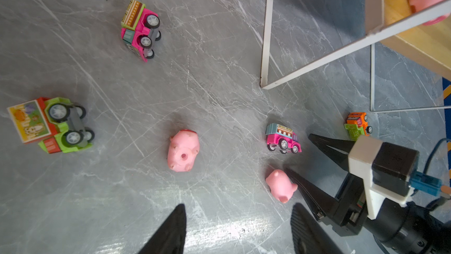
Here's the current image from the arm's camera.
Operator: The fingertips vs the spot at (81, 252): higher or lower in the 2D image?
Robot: Higher.
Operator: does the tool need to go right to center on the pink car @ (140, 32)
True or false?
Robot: False.
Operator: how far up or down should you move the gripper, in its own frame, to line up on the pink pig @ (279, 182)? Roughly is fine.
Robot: 10 cm down.
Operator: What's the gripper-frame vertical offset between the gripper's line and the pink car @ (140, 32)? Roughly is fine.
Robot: 8 cm up.
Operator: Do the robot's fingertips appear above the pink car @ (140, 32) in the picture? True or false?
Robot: False.
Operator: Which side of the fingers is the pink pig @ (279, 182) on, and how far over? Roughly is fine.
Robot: 6 cm to the right.
